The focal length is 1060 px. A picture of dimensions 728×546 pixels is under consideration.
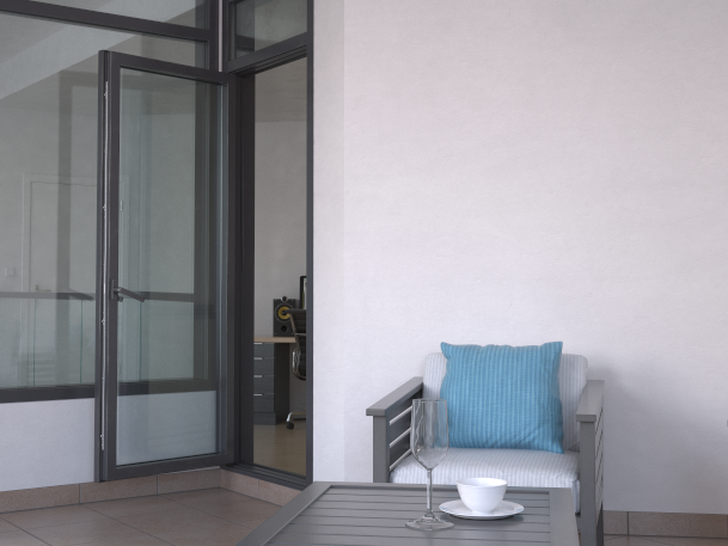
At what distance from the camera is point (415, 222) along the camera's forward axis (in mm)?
4594

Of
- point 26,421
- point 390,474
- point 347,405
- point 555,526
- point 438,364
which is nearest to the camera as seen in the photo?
point 555,526

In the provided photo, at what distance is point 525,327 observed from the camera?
14.8 feet

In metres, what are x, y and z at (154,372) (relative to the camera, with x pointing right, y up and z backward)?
(-1.01, -0.48, -5.16)

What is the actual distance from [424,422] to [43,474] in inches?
124

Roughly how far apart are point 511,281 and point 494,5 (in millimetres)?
1196

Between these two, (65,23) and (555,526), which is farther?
(65,23)

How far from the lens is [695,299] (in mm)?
4386

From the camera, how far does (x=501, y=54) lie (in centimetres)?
455

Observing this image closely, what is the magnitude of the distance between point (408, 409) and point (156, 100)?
6.46ft

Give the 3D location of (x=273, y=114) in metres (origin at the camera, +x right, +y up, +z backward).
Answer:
(-0.80, 1.40, -9.29)

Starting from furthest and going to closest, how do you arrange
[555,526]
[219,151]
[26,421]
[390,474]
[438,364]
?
[219,151] > [26,421] > [438,364] > [390,474] > [555,526]

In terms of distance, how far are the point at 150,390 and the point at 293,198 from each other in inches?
185

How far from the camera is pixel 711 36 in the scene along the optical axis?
4.40m

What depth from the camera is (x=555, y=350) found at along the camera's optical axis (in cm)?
411

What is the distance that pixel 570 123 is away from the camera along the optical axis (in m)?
4.49

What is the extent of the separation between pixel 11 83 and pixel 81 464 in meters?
1.85

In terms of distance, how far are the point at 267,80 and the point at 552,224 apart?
389 centimetres

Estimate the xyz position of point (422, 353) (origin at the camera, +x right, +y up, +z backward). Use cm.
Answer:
(25, -34, -457)

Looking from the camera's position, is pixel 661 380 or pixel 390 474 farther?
pixel 661 380

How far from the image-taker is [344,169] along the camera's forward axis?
183 inches

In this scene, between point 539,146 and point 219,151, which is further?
point 219,151

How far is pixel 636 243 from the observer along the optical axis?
4431mm
